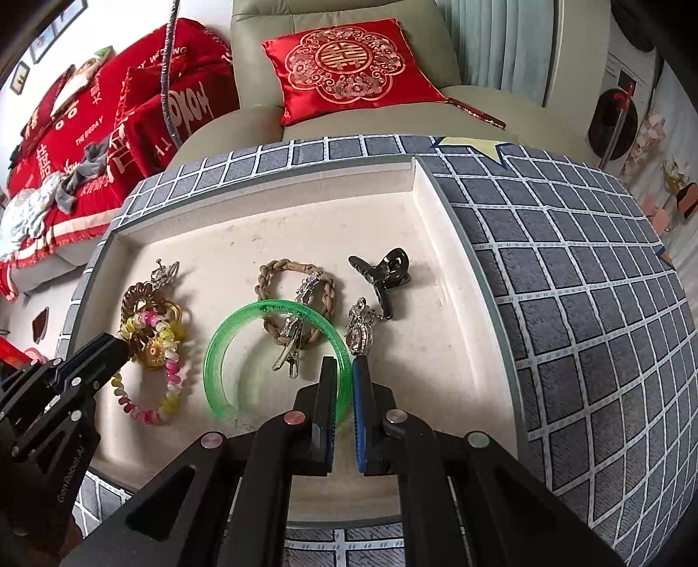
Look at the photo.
depth of the surface at x=413, y=404: 12 cm.
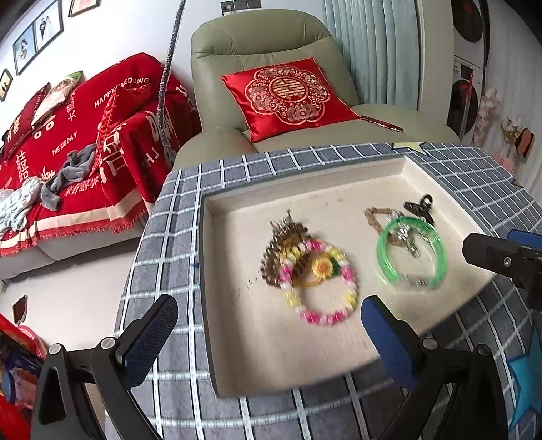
depth of the surface at x=399, y=149: 36 cm.
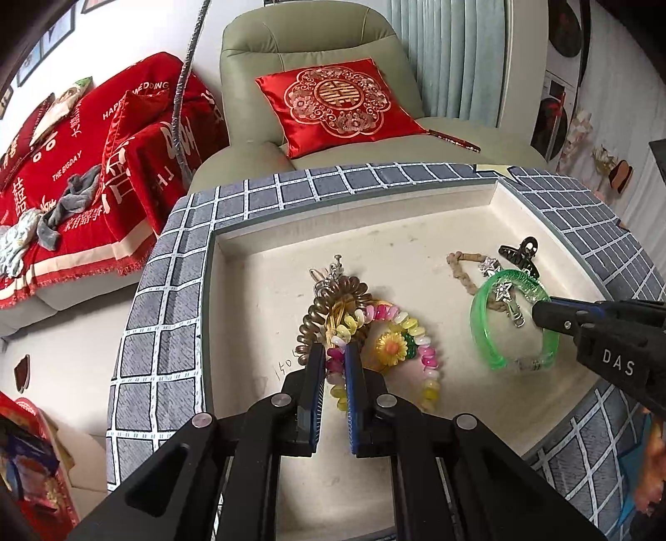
depth of the surface at x=429, y=472: 4 cm.
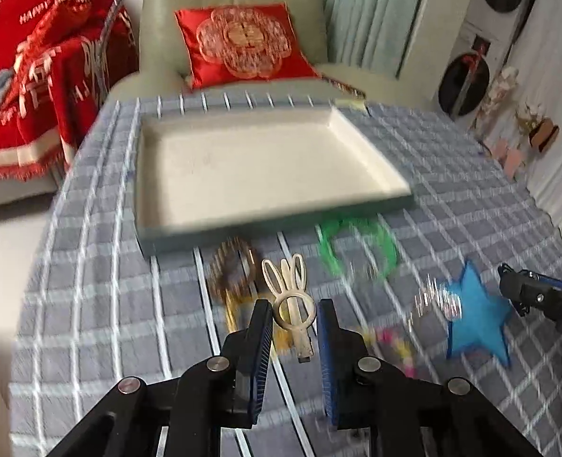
depth of the surface at x=179, y=361: 18 cm.
